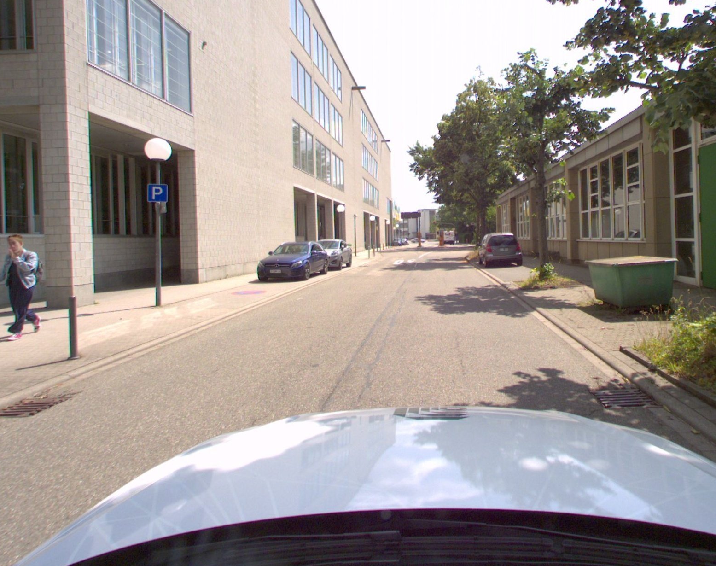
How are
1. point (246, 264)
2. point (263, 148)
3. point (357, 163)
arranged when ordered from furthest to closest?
point (357, 163), point (263, 148), point (246, 264)

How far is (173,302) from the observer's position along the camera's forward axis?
12314 mm

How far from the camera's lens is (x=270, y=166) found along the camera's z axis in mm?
23817

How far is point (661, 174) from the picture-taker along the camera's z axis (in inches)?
427

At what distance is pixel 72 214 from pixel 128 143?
15.7ft

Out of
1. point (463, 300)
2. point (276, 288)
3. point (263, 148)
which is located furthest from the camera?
point (263, 148)

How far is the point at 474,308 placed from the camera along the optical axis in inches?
364

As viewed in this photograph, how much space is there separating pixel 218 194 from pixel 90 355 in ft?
40.6

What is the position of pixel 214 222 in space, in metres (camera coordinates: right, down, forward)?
(-5.40, -2.36, 18.12)

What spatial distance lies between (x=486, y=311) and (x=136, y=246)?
14.2m

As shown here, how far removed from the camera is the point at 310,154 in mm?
32234

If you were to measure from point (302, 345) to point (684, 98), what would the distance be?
5.79m

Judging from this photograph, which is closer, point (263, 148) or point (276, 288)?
point (276, 288)

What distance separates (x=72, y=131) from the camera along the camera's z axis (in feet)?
37.3

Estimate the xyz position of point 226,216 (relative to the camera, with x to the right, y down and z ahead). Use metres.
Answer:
(-5.25, -2.73, 19.07)

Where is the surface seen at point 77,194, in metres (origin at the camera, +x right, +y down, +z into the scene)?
(-6.56, -2.14, 11.59)

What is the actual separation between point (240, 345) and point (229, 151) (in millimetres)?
14242

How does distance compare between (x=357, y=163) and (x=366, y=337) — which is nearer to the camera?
(x=366, y=337)

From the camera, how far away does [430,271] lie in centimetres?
1953

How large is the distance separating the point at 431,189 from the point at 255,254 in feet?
154

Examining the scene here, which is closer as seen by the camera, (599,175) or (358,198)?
(599,175)

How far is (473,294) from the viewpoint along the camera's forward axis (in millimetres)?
11437

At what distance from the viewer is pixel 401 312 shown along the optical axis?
896 cm
